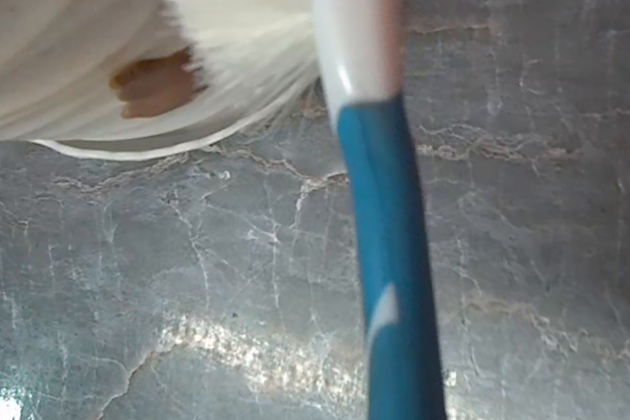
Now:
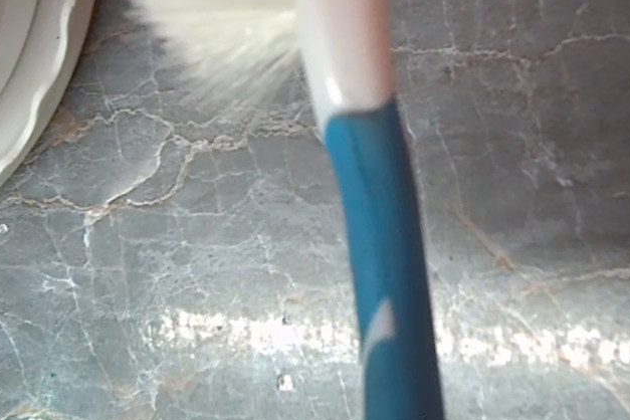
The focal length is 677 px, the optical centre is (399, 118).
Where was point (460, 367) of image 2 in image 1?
[618, 407]
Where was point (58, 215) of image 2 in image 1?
[279, 176]
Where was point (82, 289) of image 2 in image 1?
[283, 246]
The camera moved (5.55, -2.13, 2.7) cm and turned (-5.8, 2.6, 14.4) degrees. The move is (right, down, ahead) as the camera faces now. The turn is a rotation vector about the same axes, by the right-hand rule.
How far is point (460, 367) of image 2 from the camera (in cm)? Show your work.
In image 1: (618, 407)
Lens distortion: small, but non-square pixels can throw off triangulation
Depth ~ 18.5 cm
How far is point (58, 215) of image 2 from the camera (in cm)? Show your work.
In image 1: (279, 176)
Lens distortion: small, but non-square pixels can throw off triangulation
Depth ~ 20.7 cm
